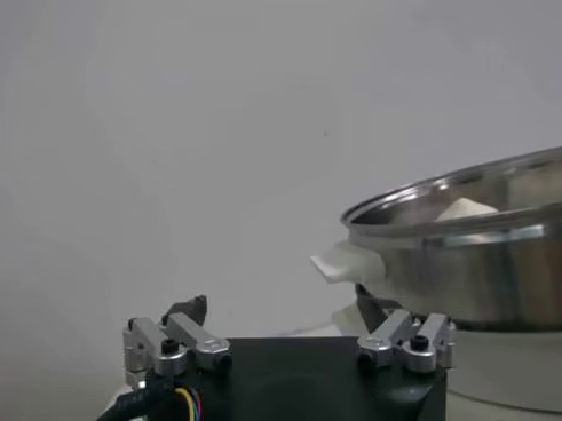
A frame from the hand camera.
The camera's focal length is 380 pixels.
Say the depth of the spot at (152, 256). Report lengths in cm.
64.5 cm
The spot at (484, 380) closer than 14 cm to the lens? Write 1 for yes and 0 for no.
0
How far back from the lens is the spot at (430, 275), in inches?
9.9 in
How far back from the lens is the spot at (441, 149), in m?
0.664 m
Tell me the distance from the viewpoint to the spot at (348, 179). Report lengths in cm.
65.7 cm
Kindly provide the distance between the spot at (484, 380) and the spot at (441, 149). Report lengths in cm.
48.9 cm
